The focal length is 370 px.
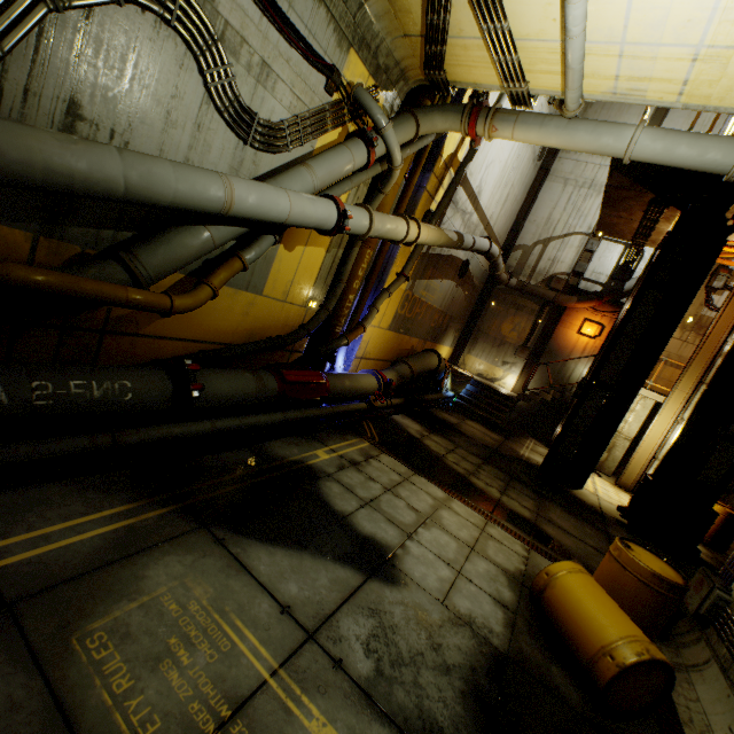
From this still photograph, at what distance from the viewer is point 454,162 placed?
1072cm

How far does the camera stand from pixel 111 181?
3354 millimetres

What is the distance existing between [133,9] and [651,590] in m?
8.51

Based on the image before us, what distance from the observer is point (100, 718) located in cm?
209

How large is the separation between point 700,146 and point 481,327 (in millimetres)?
13082

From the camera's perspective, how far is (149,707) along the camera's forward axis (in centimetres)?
223

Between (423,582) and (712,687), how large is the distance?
11.5ft

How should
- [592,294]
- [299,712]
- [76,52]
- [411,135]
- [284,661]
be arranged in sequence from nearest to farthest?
[299,712] → [284,661] → [76,52] → [411,135] → [592,294]

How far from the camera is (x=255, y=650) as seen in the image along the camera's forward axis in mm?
2787

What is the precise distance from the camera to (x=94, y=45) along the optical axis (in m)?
3.76

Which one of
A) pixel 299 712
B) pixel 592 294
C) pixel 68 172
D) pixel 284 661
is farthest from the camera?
pixel 592 294

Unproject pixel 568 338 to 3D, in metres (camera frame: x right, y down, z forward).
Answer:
(9.18, -1.28, 16.73)

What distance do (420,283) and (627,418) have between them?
31.5 ft

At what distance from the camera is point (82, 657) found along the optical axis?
7.62 feet

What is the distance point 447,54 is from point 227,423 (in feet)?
24.0

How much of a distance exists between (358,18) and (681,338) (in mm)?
16234

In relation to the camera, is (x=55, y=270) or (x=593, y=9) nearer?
(x=55, y=270)

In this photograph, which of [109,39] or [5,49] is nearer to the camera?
[5,49]

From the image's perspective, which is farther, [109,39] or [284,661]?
[109,39]

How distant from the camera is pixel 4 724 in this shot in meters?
1.93

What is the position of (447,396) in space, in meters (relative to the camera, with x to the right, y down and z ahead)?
(3.37, 1.22, 15.30)

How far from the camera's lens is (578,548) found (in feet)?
22.6

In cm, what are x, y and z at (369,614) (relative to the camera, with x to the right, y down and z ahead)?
(3, 238, 354)
